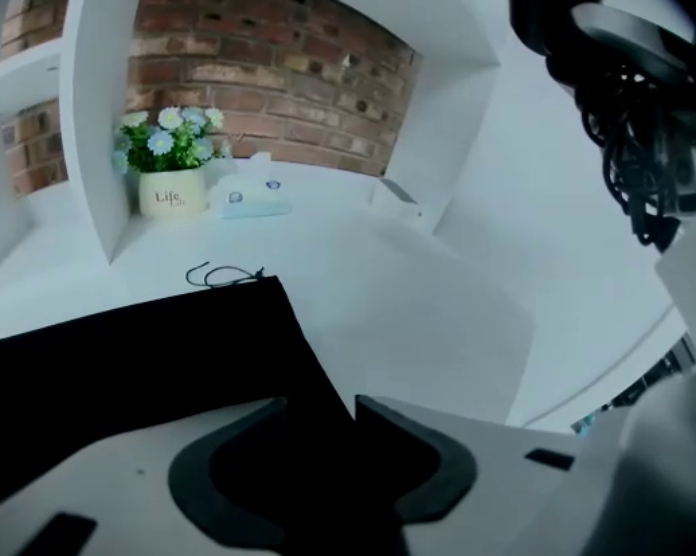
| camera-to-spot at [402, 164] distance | 0.614 m |
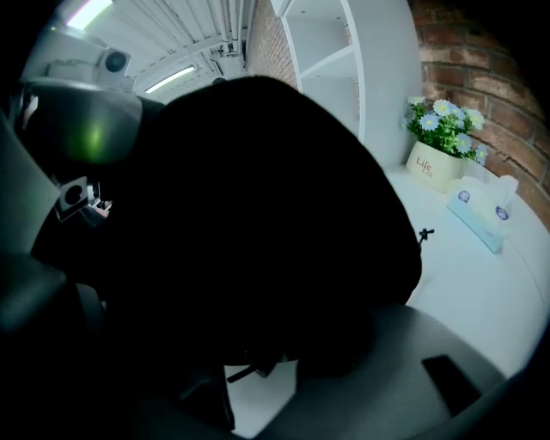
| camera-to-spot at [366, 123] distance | 0.183 m |
